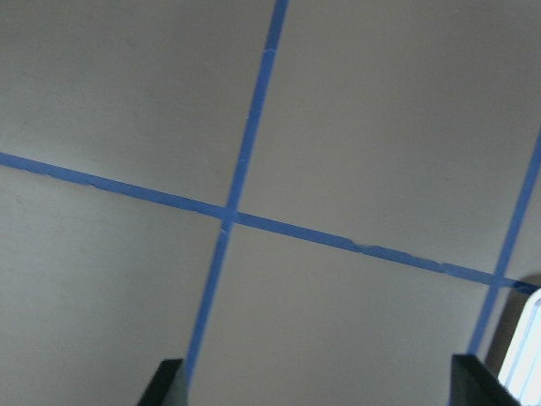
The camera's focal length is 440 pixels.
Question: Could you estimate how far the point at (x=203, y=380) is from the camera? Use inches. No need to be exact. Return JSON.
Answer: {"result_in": 15}

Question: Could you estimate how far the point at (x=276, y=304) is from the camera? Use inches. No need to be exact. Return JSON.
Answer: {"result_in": 15}

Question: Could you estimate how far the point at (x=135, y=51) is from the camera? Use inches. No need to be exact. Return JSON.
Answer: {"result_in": 14}

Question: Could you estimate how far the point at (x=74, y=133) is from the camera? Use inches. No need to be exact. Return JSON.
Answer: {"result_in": 14}

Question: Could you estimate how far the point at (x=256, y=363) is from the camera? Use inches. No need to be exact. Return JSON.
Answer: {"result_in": 15}

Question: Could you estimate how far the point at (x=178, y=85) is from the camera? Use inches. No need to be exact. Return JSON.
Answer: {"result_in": 14}

